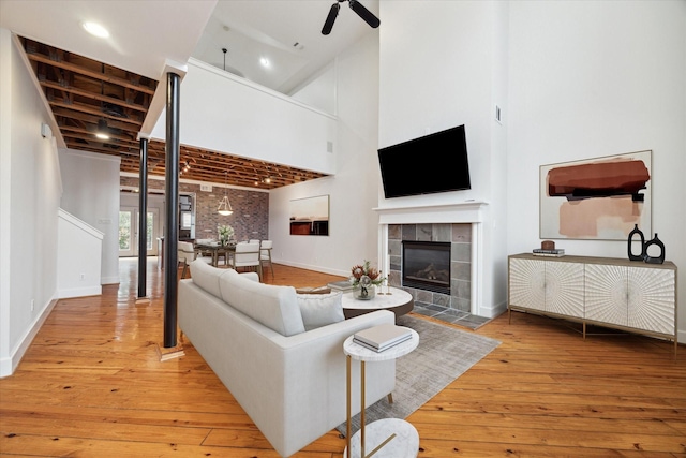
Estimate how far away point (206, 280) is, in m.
2.34
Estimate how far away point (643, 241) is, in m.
2.81
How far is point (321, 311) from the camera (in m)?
1.68
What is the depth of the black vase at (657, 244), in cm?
268.3
